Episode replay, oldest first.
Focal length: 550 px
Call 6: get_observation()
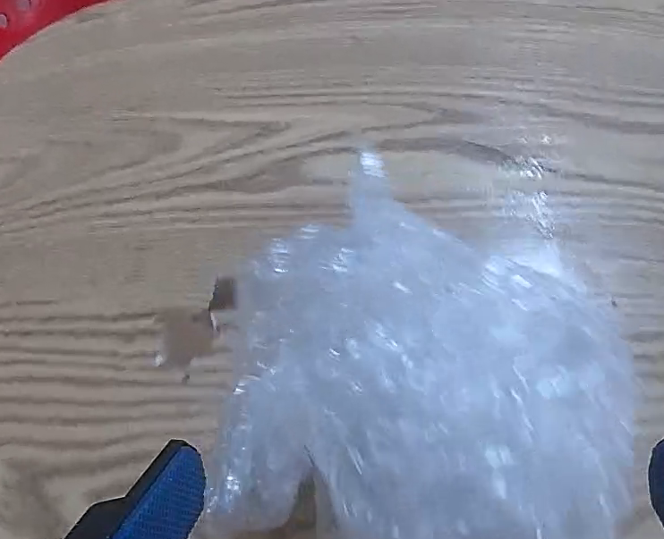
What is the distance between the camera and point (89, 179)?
around 24.3 centimeters
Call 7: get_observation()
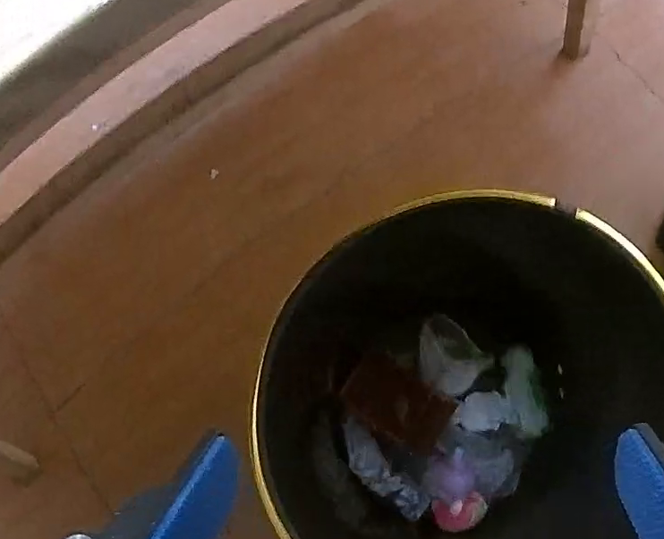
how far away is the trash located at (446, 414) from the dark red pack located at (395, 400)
around 4.5 centimeters
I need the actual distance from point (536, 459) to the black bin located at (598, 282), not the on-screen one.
around 21.6 centimeters
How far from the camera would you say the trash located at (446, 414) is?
around 45.0 centimeters
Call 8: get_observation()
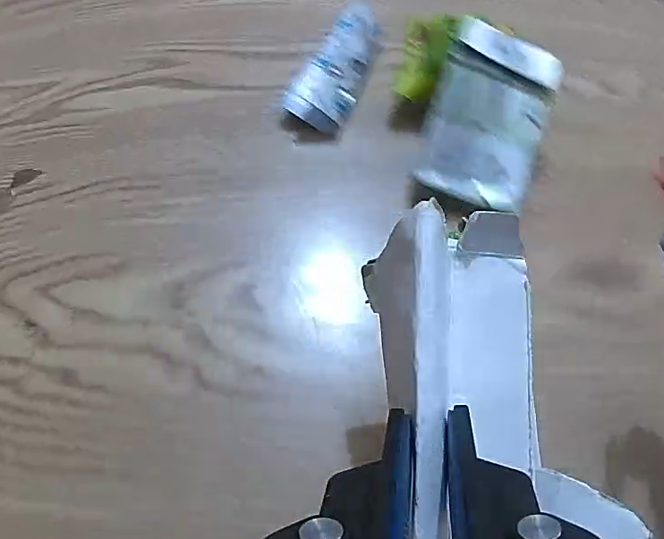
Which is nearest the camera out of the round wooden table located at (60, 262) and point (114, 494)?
point (114, 494)
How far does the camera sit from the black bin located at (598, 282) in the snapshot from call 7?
around 31.9 centimeters
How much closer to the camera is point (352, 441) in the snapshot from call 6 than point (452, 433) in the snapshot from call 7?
32.2 centimeters
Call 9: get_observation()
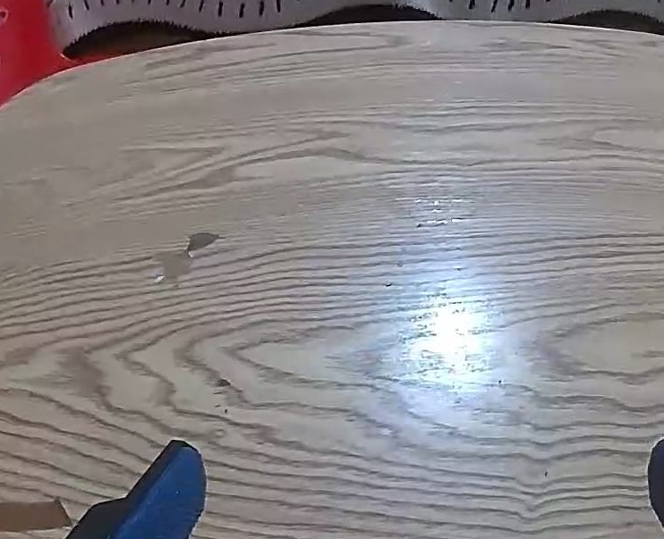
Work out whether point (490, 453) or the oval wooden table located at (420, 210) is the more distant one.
the oval wooden table located at (420, 210)
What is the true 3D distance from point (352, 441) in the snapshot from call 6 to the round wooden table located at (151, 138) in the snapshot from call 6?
around 18.4 centimeters
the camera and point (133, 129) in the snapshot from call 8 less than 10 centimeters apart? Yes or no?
no
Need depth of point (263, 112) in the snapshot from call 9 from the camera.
around 40.2 centimeters
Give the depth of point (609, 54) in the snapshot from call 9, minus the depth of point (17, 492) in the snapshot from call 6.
28.3 centimeters
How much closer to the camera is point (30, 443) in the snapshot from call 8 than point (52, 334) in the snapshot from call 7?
37.3 centimeters
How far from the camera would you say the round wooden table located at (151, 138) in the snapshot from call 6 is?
around 25.2 centimeters
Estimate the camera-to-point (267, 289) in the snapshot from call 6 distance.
around 17.4 centimeters
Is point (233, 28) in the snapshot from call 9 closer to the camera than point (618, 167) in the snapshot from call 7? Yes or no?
no
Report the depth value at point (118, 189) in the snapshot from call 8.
around 26.7 centimeters
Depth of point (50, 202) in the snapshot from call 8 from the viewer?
around 26.1 centimeters
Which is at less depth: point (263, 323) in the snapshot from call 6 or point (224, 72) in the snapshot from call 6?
point (263, 323) in the snapshot from call 6
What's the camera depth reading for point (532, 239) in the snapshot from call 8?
around 26.3 centimeters
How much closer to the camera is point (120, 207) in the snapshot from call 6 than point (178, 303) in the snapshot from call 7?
33.4 centimeters
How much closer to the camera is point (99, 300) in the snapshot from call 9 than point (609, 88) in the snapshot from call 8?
6.0 centimeters
